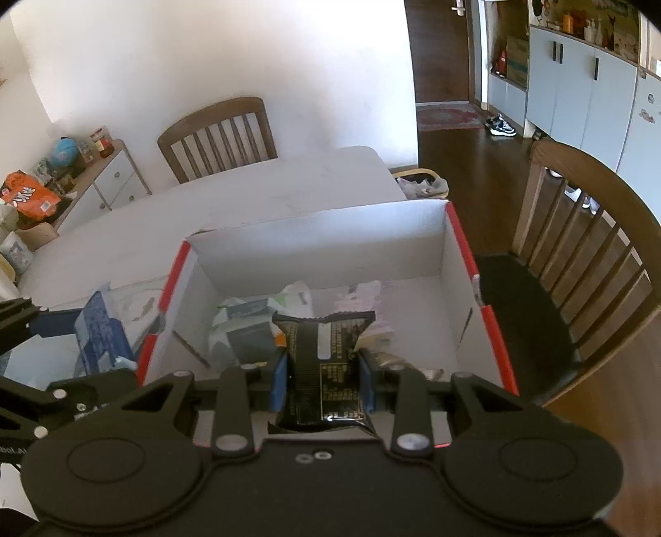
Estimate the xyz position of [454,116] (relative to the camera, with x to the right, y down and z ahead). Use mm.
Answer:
(1155, -1462, 2253)

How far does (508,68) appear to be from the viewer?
1.691 meters

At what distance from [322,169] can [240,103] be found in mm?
717

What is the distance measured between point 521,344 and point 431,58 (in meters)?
2.710

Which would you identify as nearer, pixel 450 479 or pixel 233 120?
pixel 450 479

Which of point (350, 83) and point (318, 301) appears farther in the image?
point (350, 83)

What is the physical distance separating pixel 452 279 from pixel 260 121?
1.064 meters

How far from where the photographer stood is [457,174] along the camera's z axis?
173.2 cm

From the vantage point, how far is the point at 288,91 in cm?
103.7

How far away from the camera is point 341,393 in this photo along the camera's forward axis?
0.414ft

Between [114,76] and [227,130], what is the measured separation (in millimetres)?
594

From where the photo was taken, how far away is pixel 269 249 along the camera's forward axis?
31.9cm

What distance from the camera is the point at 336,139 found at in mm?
1213

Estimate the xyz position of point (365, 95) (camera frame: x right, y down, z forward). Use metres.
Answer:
(0.169, -0.750, 1.065)

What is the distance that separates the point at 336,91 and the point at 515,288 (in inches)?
37.89

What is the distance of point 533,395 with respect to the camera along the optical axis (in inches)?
19.15

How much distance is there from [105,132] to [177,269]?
4.232ft

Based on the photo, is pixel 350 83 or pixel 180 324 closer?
pixel 180 324

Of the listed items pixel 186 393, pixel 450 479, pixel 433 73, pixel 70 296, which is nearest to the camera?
pixel 450 479

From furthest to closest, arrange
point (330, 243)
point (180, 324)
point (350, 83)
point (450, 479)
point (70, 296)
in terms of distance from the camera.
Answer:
1. point (350, 83)
2. point (70, 296)
3. point (330, 243)
4. point (180, 324)
5. point (450, 479)

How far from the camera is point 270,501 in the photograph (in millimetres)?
41

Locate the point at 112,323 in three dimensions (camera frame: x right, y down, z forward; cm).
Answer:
(-13.0, 2.5, 15.6)

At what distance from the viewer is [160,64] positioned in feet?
2.815
